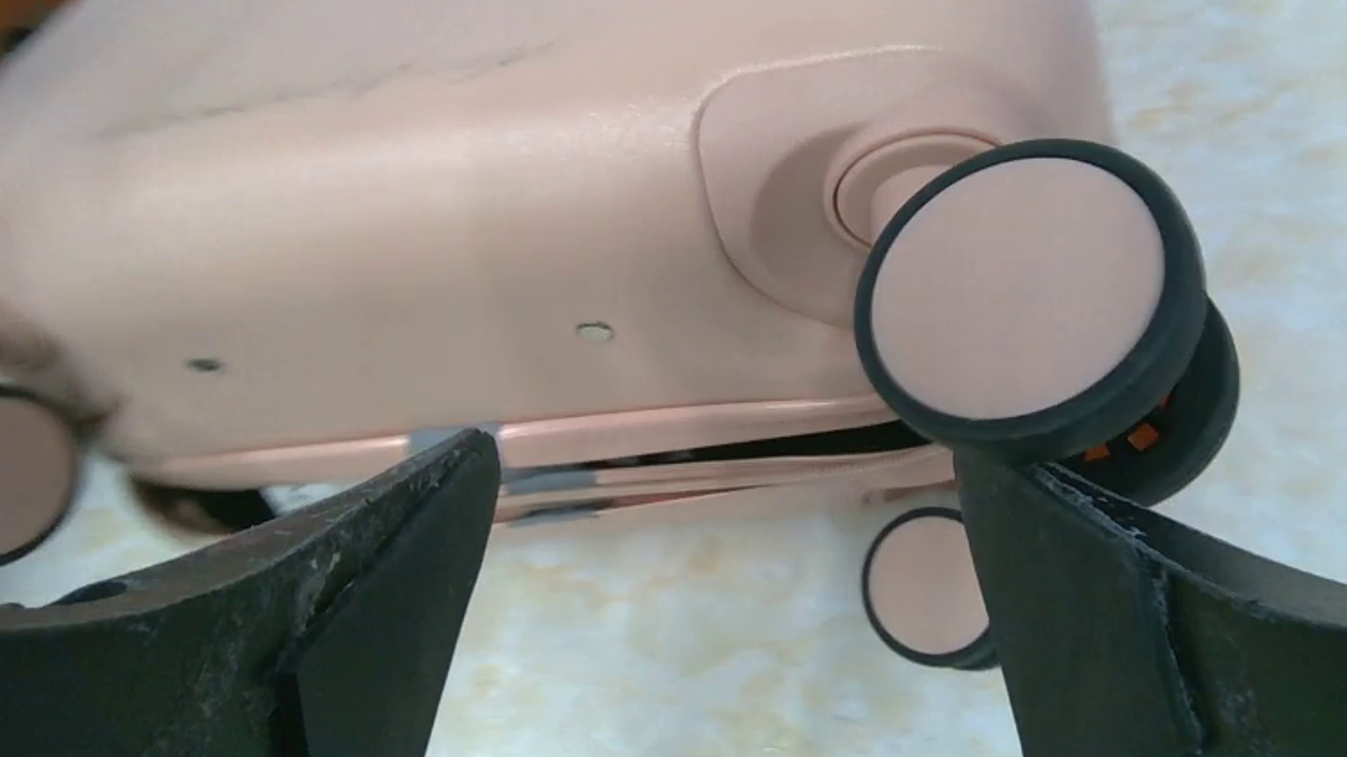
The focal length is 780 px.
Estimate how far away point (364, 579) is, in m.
0.095
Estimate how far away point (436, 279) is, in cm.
19.5
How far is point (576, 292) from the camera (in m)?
0.195
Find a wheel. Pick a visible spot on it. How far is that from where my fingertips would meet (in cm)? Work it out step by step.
Where the fingertips would meet: at (727, 445), depth ~ 14.9 cm
Wheel: at (1031, 301), depth ~ 13.3 cm
Ahead = object depth - fingertip depth = 13.3 - 14.9 = -1.6 cm
Right of the fingertips ~ 5.2 cm
Down from the fingertips ~ -2.7 cm
Total distance = sqrt(ahead**2 + right**2 + down**2) = sqrt((-1.6)**2 + 5.2**2 + (-2.7)**2) = 6.1 cm
